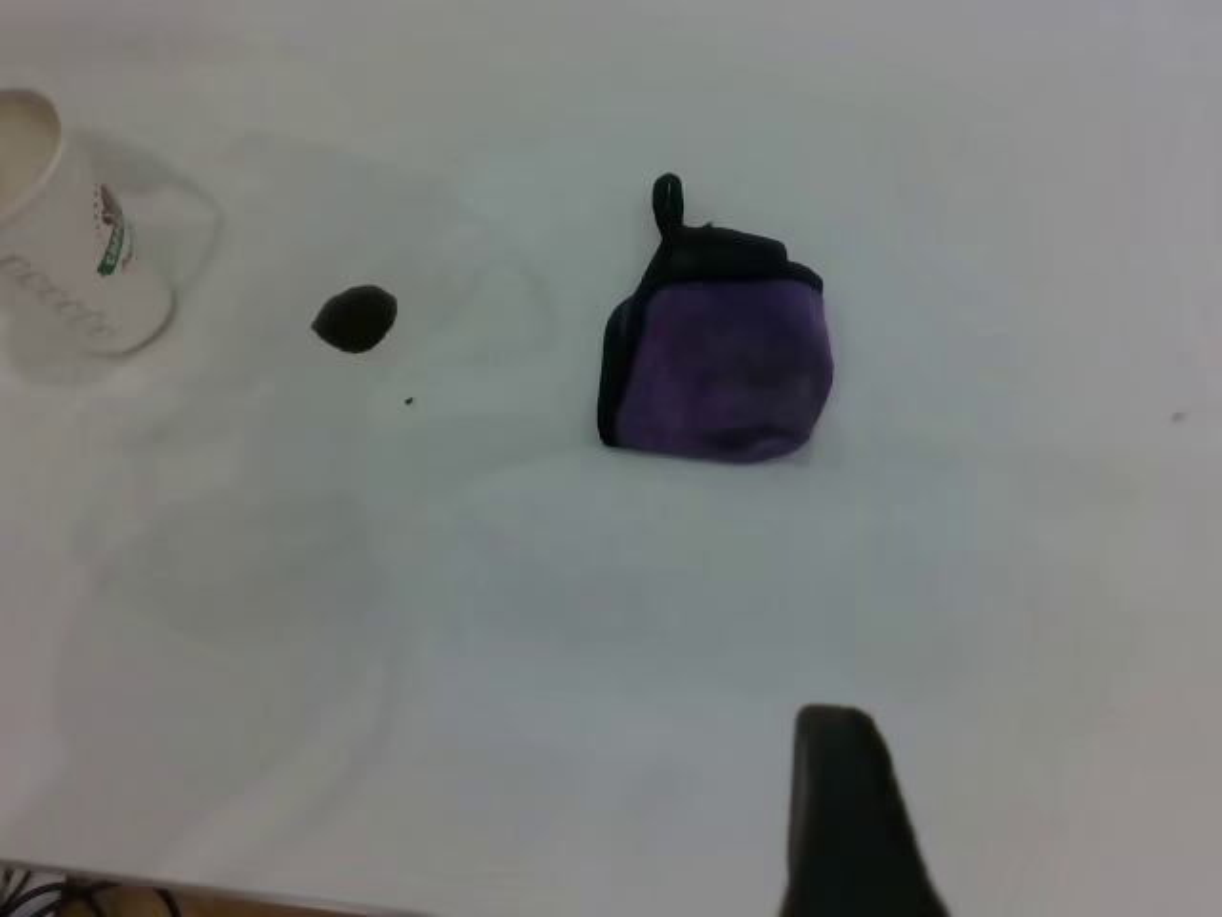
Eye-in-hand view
(1) What's the depth of the stain @ (358, 318) in this frame?
1. 13.7 inches
2. 24.4 inches
Solution: 2. 24.4 inches
(2) What's the depth of the rag @ (724, 362) in this frame?
1. 11.6 inches
2. 6.1 inches
3. 22.1 inches
4. 42.1 inches
Solution: 3. 22.1 inches
(3) What's the depth of the cup @ (67, 247) in this frame?
1. 52.0 inches
2. 33.8 inches
3. 79.9 inches
4. 22.0 inches
Solution: 4. 22.0 inches
(4) How wide do my fingers need to spread to hold the rag @ (724, 362)?
1. 1.6 inches
2. 4.5 inches
3. 2.7 inches
4. 7.4 inches
Solution: 2. 4.5 inches
